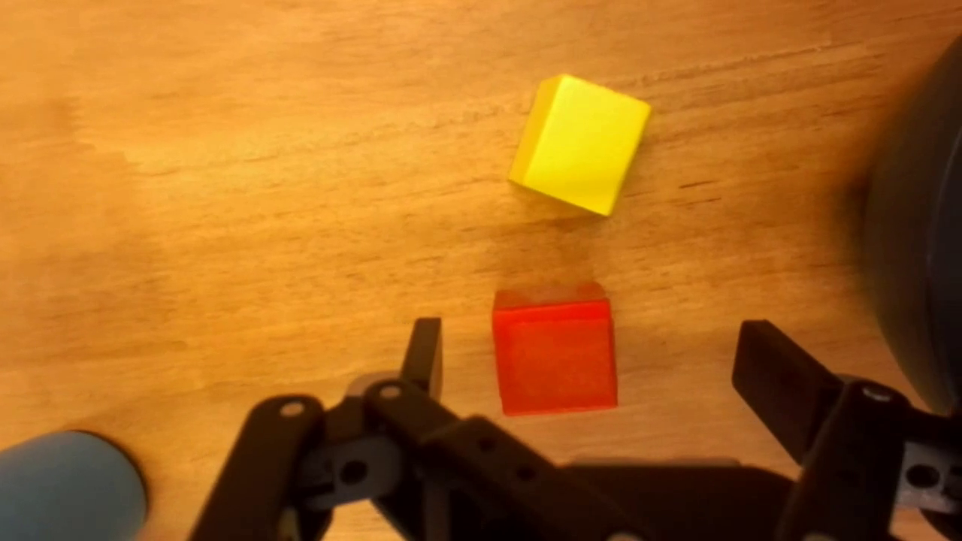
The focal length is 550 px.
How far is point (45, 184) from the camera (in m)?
0.202
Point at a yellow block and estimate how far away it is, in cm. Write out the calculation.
Pixel: (582, 146)
Edges: (558, 199), (599, 86)
Apparent span = √((599 − 558)² + (199 − 86)²) = 120 px
Actual span ≈ 3.4 cm
Depth = focal length × actual span / apparent span = 550 × 3.4 / 120 = 15.6 cm
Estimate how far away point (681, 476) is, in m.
0.093
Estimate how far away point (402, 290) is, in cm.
20.1
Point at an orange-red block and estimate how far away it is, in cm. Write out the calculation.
Pixel: (558, 361)
Edges: (549, 285), (559, 412)
Apparent span = √((559 − 549)² + (412 − 285)²) = 127 px
Actual span ≈ 4.2 cm
Depth = focal length × actual span / apparent span = 550 × 4.2 / 127 = 18.2 cm
